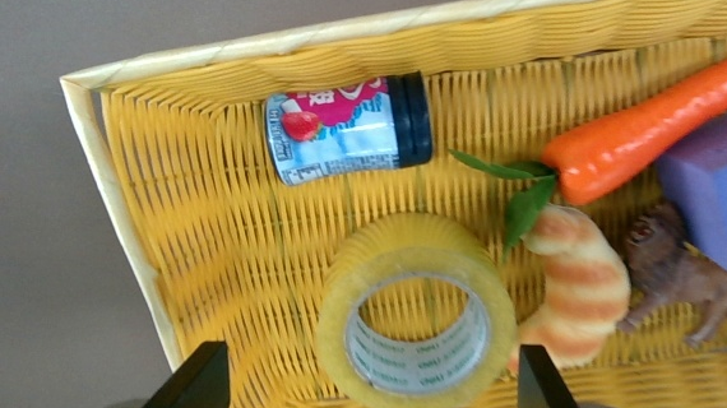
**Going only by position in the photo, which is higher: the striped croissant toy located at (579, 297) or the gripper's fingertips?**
the striped croissant toy located at (579, 297)

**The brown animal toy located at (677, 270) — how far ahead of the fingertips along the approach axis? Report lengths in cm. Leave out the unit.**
12.3

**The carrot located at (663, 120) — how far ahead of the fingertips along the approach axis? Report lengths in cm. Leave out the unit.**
10.5

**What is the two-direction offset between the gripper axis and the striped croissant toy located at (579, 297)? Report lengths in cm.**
11.1 right, 2.6 down

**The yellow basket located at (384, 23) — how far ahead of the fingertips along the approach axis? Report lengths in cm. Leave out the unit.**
5.8

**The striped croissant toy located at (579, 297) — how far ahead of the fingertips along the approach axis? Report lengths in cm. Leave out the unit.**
12.2

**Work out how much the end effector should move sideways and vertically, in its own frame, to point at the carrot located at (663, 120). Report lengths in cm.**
14.6 right, 7.8 up

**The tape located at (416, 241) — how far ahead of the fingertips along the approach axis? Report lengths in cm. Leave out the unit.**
10.4

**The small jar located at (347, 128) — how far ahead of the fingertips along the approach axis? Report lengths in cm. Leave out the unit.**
8.2

